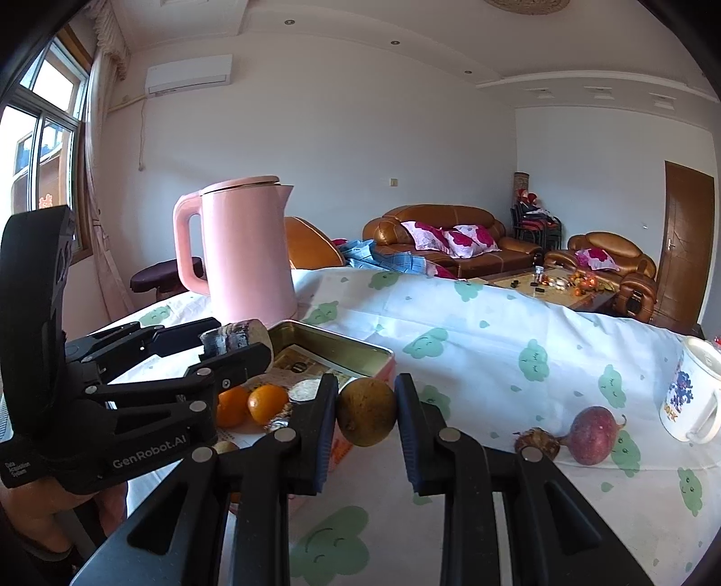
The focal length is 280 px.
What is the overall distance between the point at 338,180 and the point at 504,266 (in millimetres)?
1864

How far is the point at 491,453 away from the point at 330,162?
2772mm

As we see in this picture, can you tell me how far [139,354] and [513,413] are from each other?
1.045 feet

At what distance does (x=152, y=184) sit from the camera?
1.655 m

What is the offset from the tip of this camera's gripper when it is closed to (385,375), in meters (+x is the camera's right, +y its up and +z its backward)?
(0.018, -0.021, -0.113)

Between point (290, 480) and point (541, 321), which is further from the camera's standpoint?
point (541, 321)

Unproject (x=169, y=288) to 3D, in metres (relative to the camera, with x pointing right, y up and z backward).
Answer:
(-1.364, 0.157, -1.593)

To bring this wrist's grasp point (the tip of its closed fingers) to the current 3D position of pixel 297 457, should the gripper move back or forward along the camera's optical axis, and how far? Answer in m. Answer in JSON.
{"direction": "back", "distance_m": 0.059}

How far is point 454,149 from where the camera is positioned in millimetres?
2991

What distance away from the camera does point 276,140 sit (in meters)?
2.073

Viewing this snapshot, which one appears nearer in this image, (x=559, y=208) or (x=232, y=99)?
(x=232, y=99)

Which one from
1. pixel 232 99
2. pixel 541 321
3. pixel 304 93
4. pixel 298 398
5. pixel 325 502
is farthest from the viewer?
pixel 304 93

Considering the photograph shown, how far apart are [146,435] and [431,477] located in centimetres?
9.5

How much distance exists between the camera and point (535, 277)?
169.3 cm

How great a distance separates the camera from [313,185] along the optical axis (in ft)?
7.849

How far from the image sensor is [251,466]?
0.061 metres

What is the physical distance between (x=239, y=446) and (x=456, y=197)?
363.8cm

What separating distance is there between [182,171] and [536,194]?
15.291 feet

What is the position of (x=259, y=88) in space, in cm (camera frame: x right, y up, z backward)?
(-96.0, 204.2, -178.9)

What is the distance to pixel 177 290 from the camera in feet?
5.397

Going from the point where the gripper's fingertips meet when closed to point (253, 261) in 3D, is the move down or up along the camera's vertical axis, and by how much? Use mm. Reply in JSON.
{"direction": "up", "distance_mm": 104}

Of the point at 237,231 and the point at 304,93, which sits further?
the point at 304,93

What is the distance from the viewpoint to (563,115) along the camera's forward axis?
254.4cm

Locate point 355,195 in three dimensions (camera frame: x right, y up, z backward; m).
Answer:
(-0.082, 1.161, -2.624)

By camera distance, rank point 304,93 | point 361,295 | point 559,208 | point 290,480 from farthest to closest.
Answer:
point 559,208, point 304,93, point 361,295, point 290,480

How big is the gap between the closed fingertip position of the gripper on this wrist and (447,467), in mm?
67

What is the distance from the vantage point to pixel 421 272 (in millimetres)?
1555
